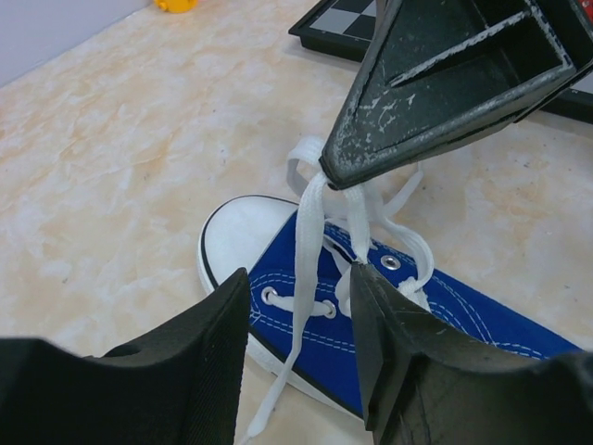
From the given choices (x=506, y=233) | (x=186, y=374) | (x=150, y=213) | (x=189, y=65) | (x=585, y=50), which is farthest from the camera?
(x=189, y=65)

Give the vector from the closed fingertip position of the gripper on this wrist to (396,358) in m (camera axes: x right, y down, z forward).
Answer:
(0.016, 0.007, -0.072)

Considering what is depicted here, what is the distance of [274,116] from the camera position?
0.350 m

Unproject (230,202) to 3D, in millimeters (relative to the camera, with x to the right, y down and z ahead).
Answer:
(-41, -12, 250)

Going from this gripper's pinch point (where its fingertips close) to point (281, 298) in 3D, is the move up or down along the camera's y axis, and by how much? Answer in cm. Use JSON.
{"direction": "down", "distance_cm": 2.0}

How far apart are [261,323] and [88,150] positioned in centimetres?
26.0

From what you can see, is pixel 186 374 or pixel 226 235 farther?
pixel 226 235

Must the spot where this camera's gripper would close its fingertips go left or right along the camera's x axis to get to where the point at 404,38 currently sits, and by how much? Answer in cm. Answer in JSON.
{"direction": "right", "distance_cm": 3.3}

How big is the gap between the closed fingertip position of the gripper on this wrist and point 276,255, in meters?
0.074

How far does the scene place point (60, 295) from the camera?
282 mm

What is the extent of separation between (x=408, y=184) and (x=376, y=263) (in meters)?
0.118

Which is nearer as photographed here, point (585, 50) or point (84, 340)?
point (585, 50)

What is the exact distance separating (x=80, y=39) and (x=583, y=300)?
0.565 metres

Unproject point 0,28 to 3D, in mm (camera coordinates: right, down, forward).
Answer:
(-318, -208, 432)

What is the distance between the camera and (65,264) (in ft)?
0.973

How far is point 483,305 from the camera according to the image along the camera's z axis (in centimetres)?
17.3

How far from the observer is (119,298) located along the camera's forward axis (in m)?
0.272

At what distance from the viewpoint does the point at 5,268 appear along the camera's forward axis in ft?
0.998

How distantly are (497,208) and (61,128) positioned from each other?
1.294 feet

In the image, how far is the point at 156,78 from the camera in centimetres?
41.5

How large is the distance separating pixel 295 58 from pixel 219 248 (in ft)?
0.792

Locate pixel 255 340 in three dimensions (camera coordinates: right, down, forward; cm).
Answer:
(-2.2, 6.2, 21.2)

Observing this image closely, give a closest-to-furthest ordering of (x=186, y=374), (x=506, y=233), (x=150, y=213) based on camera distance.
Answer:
1. (x=186, y=374)
2. (x=506, y=233)
3. (x=150, y=213)

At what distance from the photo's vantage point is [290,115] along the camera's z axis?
34.8cm

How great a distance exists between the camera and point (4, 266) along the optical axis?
0.306 metres

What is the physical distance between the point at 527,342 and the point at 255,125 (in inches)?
10.40

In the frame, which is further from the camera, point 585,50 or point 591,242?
point 591,242
